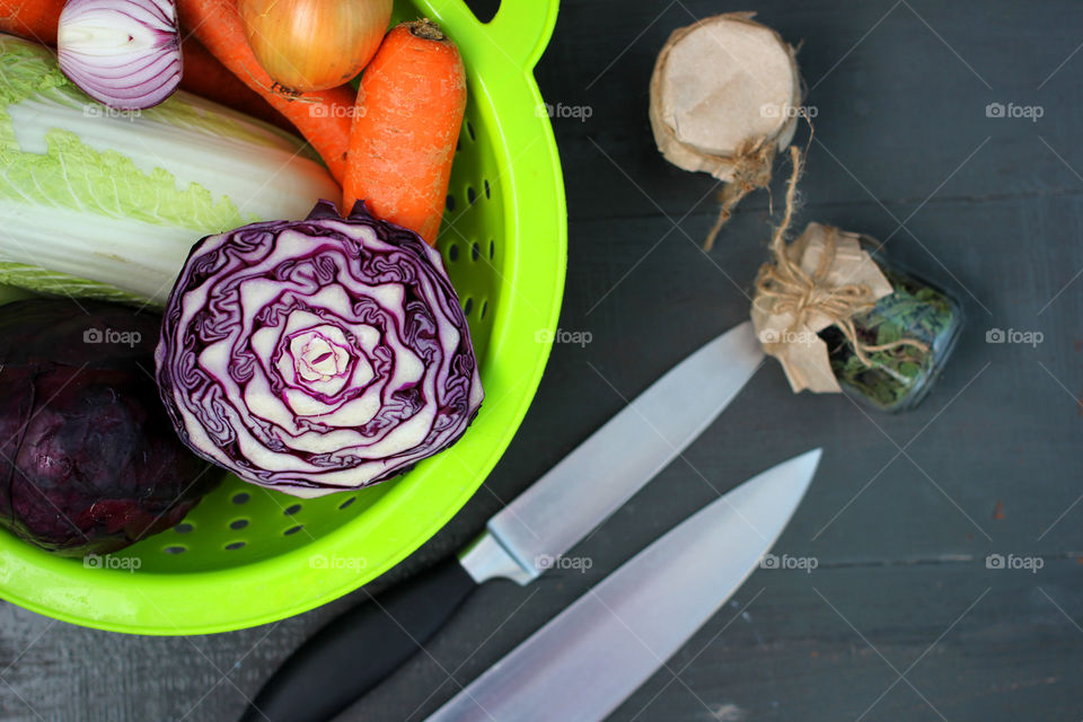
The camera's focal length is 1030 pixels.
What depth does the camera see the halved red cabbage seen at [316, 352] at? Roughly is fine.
Looks like 17 in.
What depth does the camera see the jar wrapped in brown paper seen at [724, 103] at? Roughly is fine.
Looks like 21 in.
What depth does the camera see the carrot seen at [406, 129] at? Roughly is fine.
Looks like 18 in.
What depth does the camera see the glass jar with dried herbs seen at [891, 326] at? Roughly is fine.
Looks like 21 in.
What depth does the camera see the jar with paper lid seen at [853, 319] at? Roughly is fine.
Looks like 21 in.
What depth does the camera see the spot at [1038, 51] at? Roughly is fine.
Looks like 23 in.
